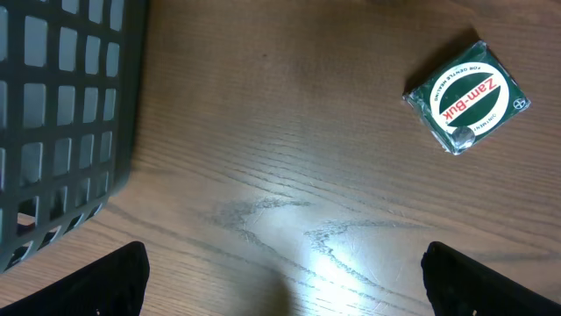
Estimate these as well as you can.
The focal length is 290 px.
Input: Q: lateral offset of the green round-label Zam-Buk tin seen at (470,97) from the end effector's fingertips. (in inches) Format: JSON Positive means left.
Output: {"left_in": -5.7}
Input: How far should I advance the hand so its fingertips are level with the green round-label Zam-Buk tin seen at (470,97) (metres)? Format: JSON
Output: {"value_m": 0.143}
